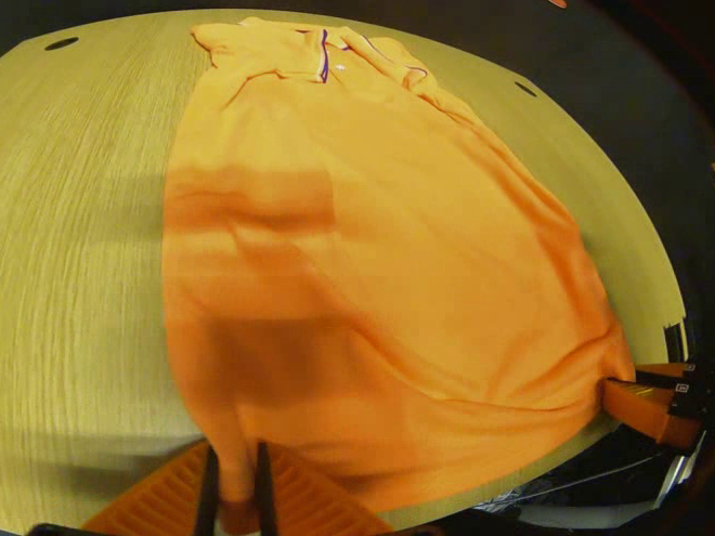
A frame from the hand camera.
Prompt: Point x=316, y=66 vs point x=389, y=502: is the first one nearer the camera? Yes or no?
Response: No.

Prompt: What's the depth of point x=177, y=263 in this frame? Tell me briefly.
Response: Seen from the camera, point x=177, y=263 lies at a depth of 15.3cm.

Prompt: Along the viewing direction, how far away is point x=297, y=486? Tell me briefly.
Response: The camera is separated from point x=297, y=486 by 9.8cm.

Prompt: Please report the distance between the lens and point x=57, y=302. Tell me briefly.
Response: Measured from the camera, point x=57, y=302 is 12.1cm away.

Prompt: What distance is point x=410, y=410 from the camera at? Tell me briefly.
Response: The estimated depth of point x=410, y=410 from the camera is 15.3cm.

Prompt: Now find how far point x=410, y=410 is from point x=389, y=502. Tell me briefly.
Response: The straight-line distance between point x=389, y=502 and point x=410, y=410 is 5.3cm.

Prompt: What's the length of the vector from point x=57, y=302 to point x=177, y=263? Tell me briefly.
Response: As the crow flies, point x=57, y=302 to point x=177, y=263 is 6.7cm.

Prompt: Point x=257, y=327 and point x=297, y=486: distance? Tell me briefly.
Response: The distance from point x=257, y=327 to point x=297, y=486 is 8.1cm.

